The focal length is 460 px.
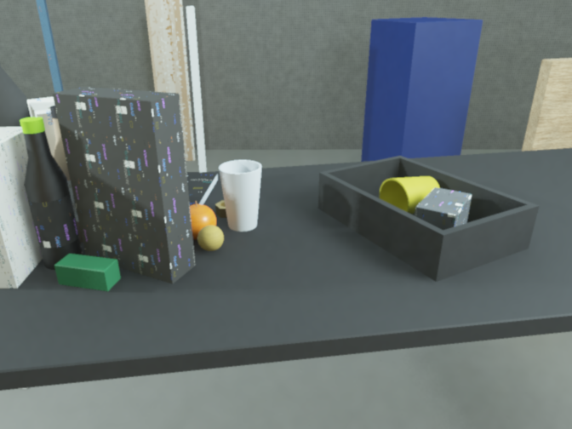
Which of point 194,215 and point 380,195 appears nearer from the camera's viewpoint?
point 194,215

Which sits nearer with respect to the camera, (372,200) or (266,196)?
(372,200)

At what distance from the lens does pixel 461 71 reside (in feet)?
7.647

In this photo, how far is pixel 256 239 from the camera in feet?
2.588

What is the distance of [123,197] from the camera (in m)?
0.633

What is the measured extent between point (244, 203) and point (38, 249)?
1.132 feet

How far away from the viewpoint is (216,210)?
0.877m

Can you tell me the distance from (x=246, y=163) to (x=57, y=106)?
327mm

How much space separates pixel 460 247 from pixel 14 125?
0.746 metres

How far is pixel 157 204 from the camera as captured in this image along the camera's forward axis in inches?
24.07

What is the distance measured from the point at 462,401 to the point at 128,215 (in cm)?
147.0

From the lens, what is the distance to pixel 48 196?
643 mm

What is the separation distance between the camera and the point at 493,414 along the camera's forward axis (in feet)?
5.274

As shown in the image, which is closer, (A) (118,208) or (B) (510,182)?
(A) (118,208)

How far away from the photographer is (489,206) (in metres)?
0.798

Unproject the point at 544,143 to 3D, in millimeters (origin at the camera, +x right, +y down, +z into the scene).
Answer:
(914, -253, 1707)

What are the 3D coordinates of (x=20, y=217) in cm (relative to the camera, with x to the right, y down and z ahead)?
(-39.8, 0.4, 65.8)
